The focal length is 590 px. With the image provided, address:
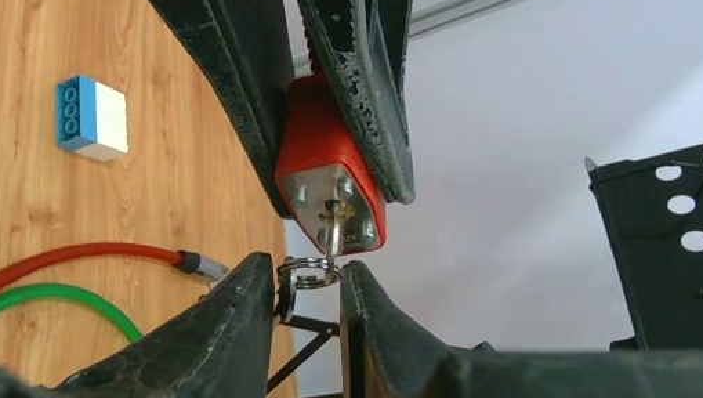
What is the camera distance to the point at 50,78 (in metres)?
0.540

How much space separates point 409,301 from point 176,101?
401 millimetres

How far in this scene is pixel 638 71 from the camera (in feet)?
2.537

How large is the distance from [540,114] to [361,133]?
740 millimetres

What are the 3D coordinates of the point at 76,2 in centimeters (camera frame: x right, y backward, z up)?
(-28.4, -59.8, 20.4)

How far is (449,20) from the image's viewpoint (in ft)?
2.946

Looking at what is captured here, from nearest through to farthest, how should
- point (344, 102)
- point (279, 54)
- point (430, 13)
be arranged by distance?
point (344, 102) → point (279, 54) → point (430, 13)

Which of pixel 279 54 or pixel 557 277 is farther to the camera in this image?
pixel 557 277

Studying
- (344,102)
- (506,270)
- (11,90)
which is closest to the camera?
(344,102)

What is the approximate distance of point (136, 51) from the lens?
0.667 meters

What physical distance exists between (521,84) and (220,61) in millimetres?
774

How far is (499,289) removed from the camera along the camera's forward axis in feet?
2.509

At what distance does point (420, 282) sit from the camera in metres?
0.809

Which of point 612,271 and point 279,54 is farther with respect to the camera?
point 612,271

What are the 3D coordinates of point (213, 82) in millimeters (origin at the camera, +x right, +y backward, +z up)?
(-28, -119, 24)

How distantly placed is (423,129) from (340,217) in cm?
76.0

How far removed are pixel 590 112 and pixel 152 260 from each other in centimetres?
57.5

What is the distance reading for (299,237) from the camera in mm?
905

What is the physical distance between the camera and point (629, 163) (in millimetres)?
588

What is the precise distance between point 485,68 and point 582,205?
0.799 ft

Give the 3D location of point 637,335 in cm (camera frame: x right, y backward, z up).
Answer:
(22.0, -46.4, -10.5)

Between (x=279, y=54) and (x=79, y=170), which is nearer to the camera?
(x=279, y=54)

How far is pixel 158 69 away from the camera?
0.700 metres
